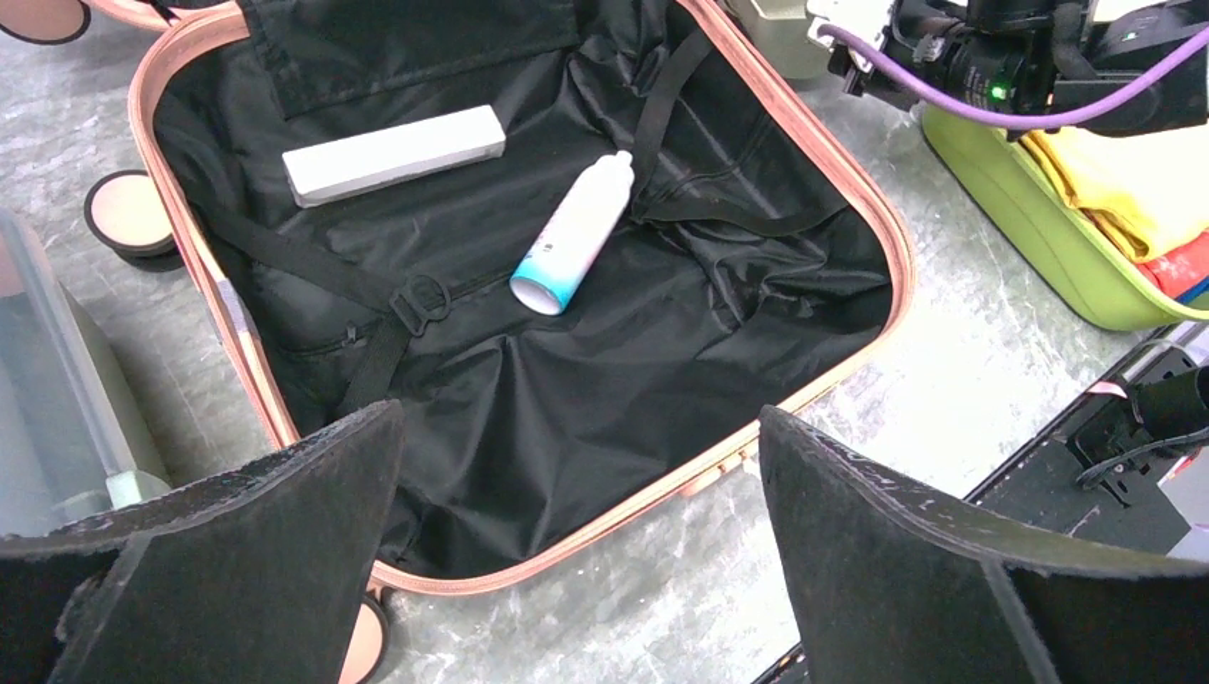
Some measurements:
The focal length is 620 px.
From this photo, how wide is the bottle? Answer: I'd estimate 4.3 cm.
